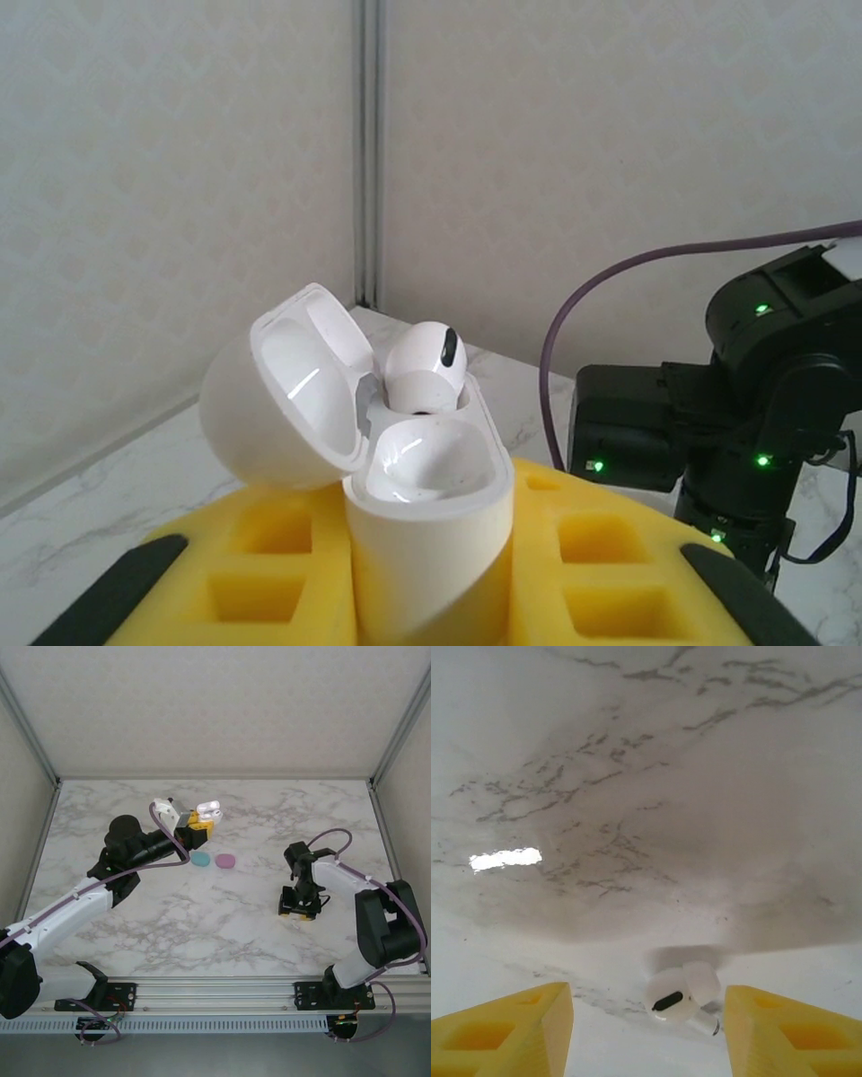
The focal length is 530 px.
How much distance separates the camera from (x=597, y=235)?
69.8cm

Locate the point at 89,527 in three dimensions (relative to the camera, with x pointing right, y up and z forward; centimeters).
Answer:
(-29.8, -18.1, 46.1)

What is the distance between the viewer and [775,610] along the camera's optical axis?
0.054 meters

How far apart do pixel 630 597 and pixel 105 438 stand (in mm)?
639

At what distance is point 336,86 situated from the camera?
729 mm

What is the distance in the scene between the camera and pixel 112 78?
46.0 centimetres

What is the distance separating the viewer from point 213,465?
0.537 metres

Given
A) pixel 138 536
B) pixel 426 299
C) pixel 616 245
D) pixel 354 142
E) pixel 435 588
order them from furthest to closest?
1. pixel 426 299
2. pixel 354 142
3. pixel 616 245
4. pixel 138 536
5. pixel 435 588

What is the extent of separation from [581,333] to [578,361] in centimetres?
4.6

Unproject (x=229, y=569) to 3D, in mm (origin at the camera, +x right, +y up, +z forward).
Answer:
(-23, -29, 61)

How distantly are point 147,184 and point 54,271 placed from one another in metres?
0.119

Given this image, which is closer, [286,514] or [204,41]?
[286,514]

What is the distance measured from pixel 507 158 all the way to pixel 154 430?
55.4 cm

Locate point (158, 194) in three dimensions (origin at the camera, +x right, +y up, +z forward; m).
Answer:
(-0.275, 0.131, 0.536)

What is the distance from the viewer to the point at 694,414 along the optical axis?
0.912 feet

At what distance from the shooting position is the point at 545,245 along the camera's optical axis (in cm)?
74.2

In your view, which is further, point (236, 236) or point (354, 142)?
point (354, 142)

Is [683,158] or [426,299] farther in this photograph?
[426,299]

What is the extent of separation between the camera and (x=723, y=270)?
25.06 inches

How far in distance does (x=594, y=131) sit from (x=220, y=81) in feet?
1.435

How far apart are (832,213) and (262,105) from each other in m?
0.646

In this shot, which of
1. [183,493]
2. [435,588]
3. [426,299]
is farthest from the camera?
[426,299]

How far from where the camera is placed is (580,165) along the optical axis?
2.215ft
